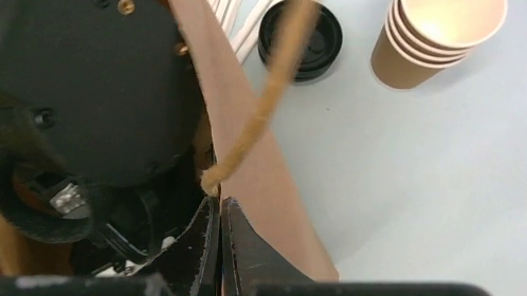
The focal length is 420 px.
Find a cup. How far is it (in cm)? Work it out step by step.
Pixel: (454, 0)
Opposite edges: (400, 3), (507, 3)
Apparent size = 507 - 400 = 107 px
Real size: about 9.0 cm
Depth = focal length * real size / apparent size = 420 * 9.0 / 107 = 35.3 cm
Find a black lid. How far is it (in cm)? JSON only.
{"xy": [324, 45], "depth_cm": 45.8}
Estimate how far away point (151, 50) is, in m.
0.121
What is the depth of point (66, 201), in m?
0.187
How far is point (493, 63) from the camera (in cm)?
47.2
